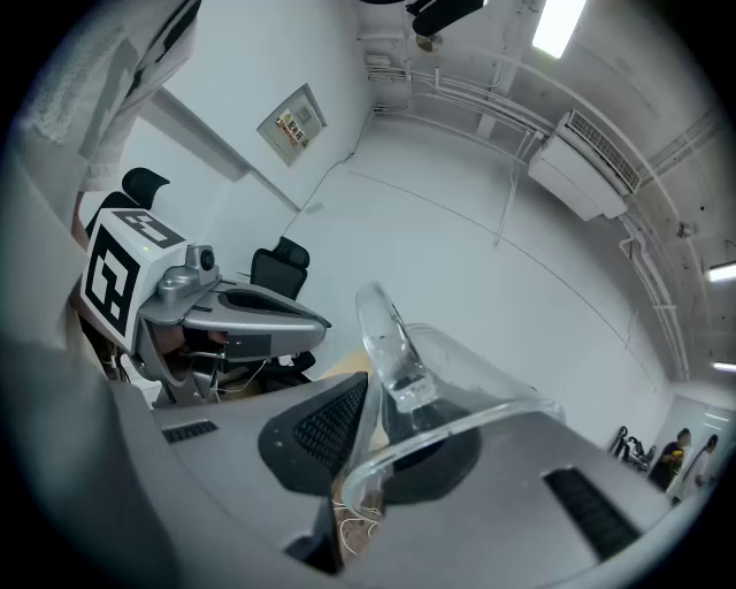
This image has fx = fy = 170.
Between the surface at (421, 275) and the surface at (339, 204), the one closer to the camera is the surface at (421, 275).
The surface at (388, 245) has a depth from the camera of 1.49 m.
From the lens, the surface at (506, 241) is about 1.29 m away.
